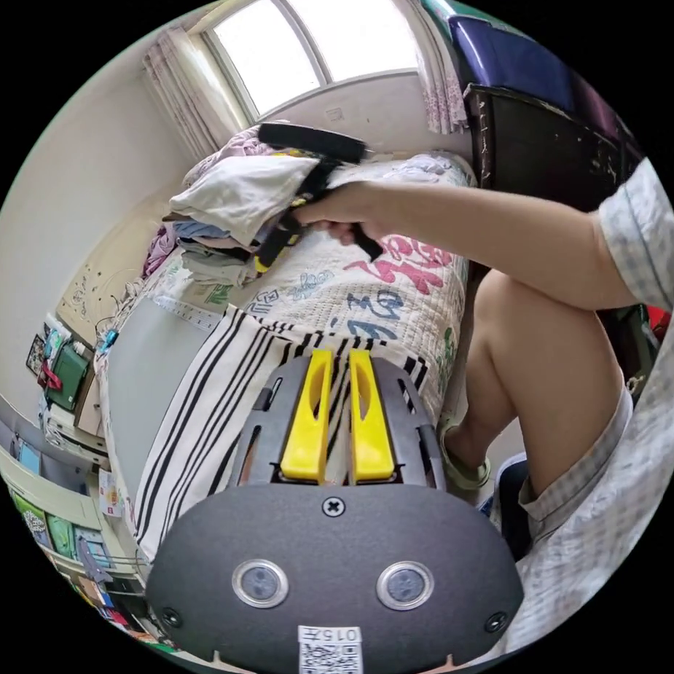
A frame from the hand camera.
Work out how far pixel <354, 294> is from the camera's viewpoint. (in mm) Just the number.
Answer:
413
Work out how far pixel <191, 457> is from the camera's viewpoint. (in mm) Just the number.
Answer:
277
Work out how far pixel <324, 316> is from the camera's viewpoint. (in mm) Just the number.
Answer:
409
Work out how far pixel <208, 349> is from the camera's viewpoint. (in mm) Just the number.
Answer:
400
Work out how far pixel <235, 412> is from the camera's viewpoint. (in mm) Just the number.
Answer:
297
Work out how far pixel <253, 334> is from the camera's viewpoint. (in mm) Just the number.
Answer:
379
